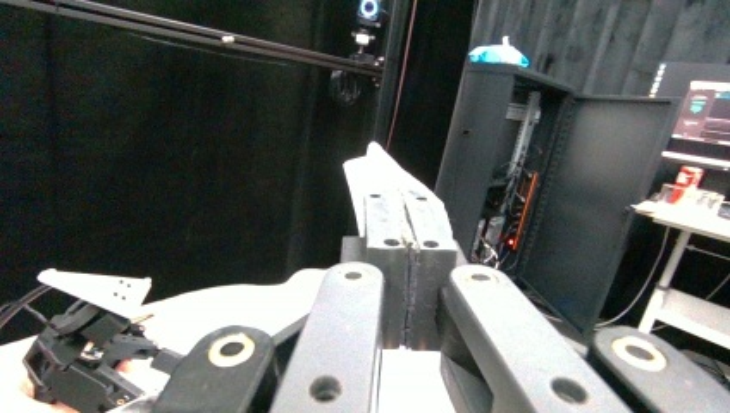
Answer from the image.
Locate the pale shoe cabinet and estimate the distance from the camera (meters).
not in this picture
Which is the more faraway one, the black cabinet at 532,172 or the surface at 710,179?
the black cabinet at 532,172
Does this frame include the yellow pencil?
no
